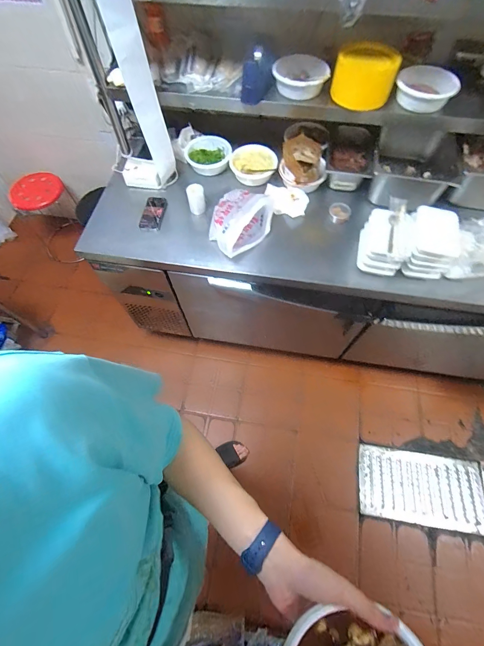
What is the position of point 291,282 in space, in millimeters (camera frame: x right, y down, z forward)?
(157, -128, 954)

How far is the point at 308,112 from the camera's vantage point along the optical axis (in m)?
0.992

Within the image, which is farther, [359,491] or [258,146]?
[359,491]

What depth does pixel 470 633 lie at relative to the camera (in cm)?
113.0

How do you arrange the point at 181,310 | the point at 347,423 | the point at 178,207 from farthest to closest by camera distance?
the point at 347,423
the point at 181,310
the point at 178,207

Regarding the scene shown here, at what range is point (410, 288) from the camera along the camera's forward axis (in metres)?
0.922

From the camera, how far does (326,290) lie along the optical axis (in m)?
0.951

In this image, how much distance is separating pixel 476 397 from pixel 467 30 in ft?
4.876

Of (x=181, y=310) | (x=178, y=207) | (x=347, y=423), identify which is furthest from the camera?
(x=347, y=423)

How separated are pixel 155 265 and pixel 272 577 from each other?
2.882 feet

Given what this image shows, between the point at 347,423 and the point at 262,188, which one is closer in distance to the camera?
the point at 262,188

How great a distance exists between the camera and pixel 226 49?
1139 millimetres

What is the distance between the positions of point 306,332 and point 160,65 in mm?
1069

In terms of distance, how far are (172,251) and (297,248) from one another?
426mm

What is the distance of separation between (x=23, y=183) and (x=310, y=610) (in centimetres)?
226.7

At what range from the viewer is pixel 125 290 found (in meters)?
1.203

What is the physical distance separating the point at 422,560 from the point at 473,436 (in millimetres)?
610

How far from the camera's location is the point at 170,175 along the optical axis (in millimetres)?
1129

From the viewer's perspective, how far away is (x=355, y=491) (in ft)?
4.442

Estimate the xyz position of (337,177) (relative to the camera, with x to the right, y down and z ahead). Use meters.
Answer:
(0.333, -0.506, 1.046)

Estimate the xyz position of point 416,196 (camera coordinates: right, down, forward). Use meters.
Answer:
(0.577, -0.416, 0.986)

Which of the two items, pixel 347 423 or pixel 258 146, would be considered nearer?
pixel 258 146

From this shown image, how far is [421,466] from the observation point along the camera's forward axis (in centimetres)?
141.1
